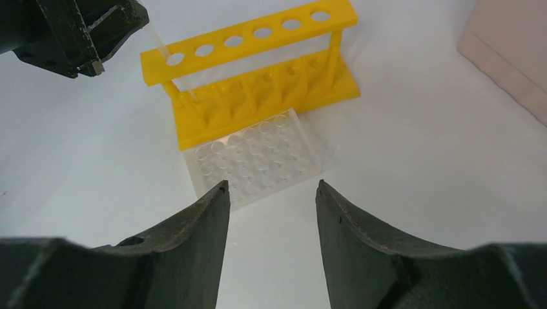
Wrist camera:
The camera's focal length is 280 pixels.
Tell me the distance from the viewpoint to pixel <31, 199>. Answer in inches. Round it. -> about 13 inches
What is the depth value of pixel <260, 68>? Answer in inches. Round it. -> about 14 inches
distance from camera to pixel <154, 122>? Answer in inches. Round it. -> about 14 inches
